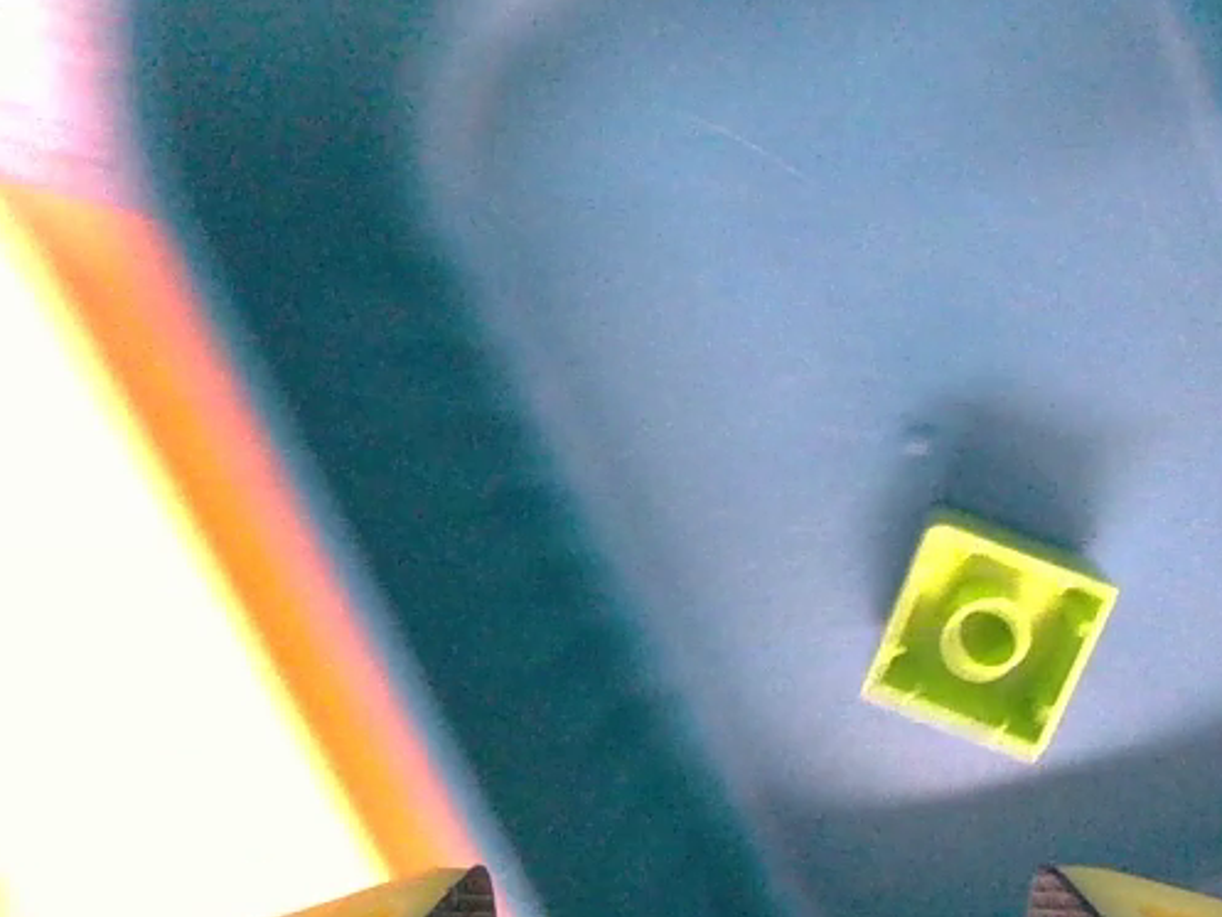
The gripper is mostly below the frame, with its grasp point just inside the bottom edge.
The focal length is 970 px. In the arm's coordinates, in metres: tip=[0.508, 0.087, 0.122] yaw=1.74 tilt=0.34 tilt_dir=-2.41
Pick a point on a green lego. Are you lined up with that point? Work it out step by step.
Green lego: pixel (997, 623)
Spot straight below the gripper: (852, 648)
Error right in the picture ≈ 0.027 m
Error up in the picture ≈ 0.011 m
Picture right, in the arm's axes = (cos(yaw), sin(yaw)) = (cos(1.74), sin(1.74)) = (-0.168, 0.986)
Picture up, in the arm's axes = (-sin(yaw), cos(yaw)) = (-0.986, -0.168)
Move = error right × picture right + error up × picture up = 0.027 × (-0.168, 0.986) + 0.011 × (-0.986, -0.168) = (-0.015, 0.025) m
New position = tip + move = (0.508, 0.087) + (-0.015, 0.025) = (0.493, 0.112) m
Distance to move = √((-0.015)² + 0.025²) = 0.029 m
Lined up (within 0.02 m)? 0.029 ≥ 0.02, so no
